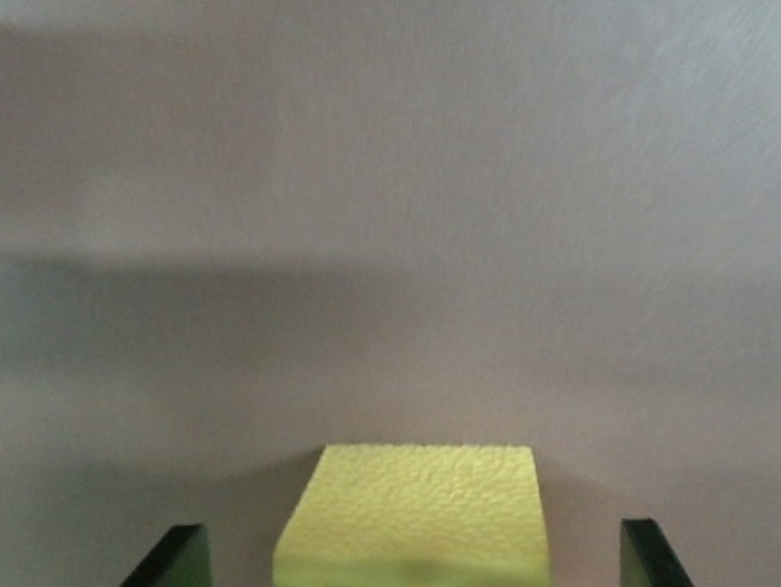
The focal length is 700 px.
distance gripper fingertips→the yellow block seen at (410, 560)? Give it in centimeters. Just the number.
1.7
